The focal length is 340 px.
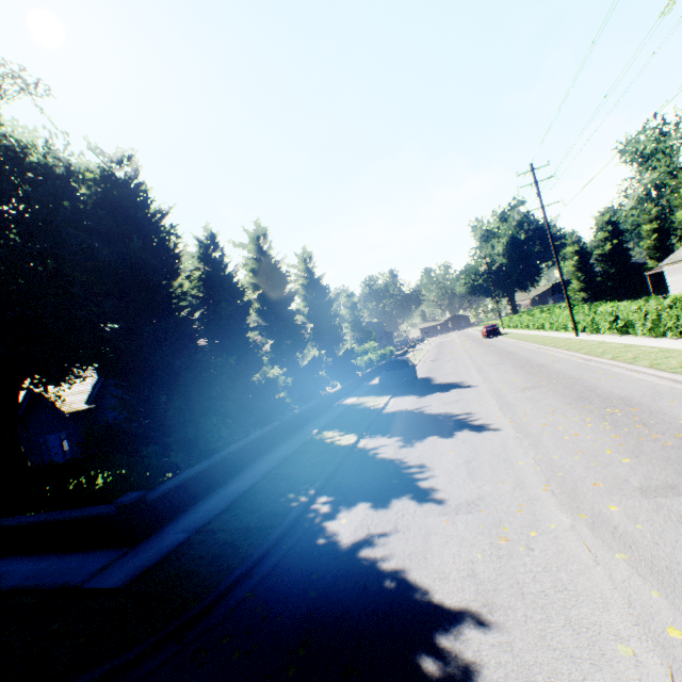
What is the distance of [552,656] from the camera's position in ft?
9.21

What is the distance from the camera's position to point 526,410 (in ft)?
31.5

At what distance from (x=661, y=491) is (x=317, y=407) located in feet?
44.5

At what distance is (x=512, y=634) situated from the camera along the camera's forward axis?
10.1 ft

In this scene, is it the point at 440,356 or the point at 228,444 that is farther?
the point at 440,356

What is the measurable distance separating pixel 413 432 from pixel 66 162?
15735 millimetres

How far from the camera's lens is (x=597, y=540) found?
13.1 ft

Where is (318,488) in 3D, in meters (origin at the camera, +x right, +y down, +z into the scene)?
(-0.51, 3.26, 7.53)

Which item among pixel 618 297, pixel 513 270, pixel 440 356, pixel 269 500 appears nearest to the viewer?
pixel 269 500

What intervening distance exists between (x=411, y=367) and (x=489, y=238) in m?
58.1

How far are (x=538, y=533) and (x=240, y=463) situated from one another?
8.51 m

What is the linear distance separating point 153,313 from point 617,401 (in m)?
13.1

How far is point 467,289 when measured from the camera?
75250 millimetres

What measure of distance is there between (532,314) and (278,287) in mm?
29751

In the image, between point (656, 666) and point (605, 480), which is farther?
point (605, 480)

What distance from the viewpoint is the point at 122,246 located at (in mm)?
10352

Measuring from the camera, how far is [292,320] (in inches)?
704

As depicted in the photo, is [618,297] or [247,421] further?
[618,297]

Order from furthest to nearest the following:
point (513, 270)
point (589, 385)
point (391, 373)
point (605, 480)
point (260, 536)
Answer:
point (513, 270) → point (391, 373) → point (589, 385) → point (260, 536) → point (605, 480)

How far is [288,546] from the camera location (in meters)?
5.58

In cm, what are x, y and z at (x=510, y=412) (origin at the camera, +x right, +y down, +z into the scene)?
(488, 206, 978)

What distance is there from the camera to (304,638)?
3.61 metres

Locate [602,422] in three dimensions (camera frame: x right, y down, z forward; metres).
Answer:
(5.72, 1.78, 7.46)
